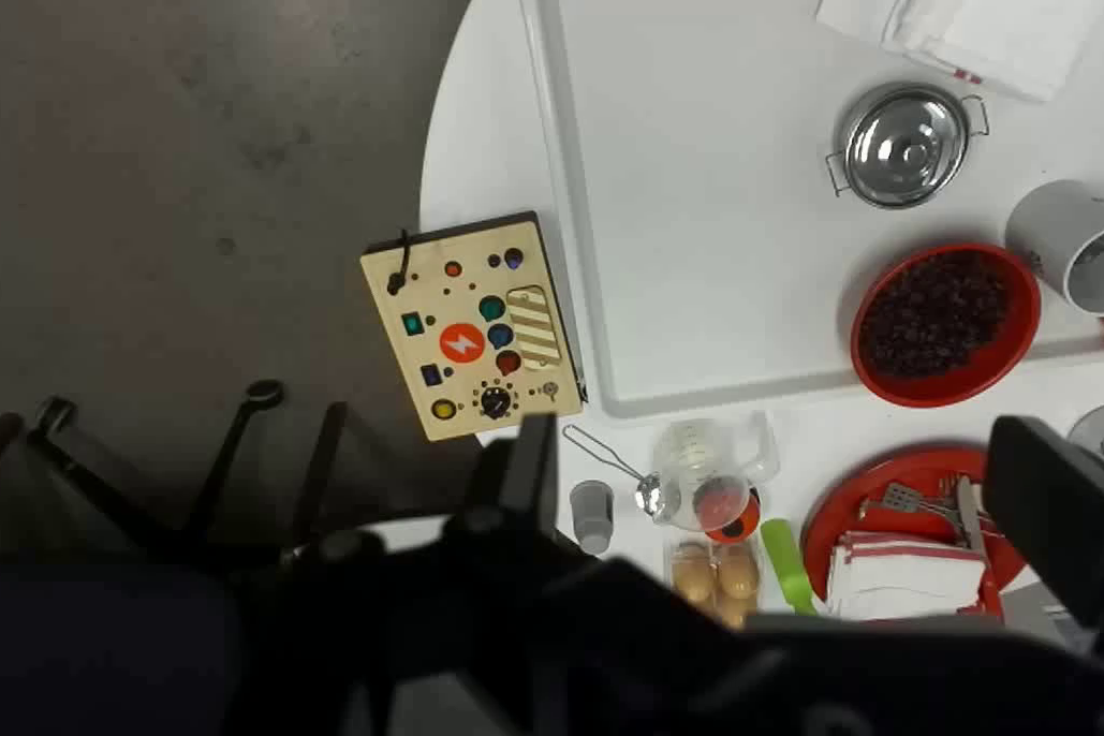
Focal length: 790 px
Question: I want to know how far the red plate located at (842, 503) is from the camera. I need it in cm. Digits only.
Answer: 82.3

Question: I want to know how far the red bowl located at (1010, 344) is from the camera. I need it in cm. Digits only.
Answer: 69.9

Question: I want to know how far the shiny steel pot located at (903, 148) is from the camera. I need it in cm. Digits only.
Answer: 61.8

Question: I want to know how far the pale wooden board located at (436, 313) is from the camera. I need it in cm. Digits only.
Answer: 70.8

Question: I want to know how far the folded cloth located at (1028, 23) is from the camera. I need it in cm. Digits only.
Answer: 58.2

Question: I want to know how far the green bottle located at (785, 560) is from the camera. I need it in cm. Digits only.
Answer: 81.6

